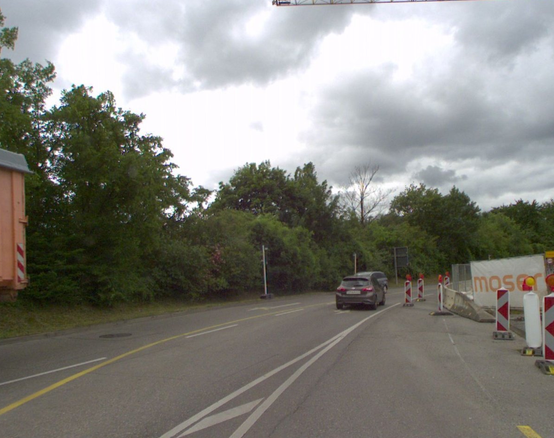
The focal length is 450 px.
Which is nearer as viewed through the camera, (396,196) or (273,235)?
(273,235)

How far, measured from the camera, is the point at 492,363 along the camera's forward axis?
287 inches

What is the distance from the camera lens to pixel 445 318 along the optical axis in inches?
604

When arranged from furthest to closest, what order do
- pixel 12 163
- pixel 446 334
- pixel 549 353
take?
pixel 446 334 > pixel 12 163 > pixel 549 353

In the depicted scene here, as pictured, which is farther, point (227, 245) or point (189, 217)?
point (189, 217)

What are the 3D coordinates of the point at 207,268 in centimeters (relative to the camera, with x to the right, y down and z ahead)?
(-352, 247, 2267)

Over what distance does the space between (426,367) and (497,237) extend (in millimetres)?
62388

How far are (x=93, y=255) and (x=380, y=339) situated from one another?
38.3ft

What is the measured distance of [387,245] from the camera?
4542 centimetres

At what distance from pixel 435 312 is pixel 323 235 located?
20182 mm

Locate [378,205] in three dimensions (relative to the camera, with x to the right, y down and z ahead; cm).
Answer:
(1151, -137, 5118)

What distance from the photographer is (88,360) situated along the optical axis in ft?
27.6

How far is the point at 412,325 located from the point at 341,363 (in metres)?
6.57

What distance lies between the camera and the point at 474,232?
54506 millimetres

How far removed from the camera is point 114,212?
18.0m

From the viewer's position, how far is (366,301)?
18.8m

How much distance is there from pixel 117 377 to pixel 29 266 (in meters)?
3.12

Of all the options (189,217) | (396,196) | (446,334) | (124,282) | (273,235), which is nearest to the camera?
(446,334)

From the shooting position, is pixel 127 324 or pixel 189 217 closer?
pixel 127 324

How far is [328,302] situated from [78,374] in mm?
18196

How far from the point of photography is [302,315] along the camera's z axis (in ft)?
56.7

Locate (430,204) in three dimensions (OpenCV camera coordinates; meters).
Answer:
(18.35, -1.56, 54.04)

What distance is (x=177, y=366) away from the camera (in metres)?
7.49
